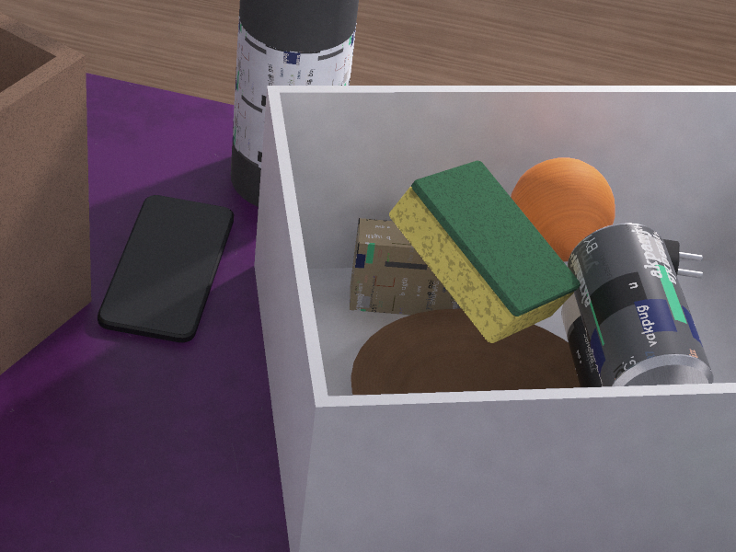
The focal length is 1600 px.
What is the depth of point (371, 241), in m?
1.146
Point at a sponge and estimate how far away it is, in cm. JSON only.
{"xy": [484, 249], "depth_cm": 99.4}
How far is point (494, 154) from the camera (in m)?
1.166
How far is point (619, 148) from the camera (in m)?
1.179
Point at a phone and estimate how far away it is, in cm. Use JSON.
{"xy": [166, 269], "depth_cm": 119.6}
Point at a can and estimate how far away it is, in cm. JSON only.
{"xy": [636, 310], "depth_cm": 97.9}
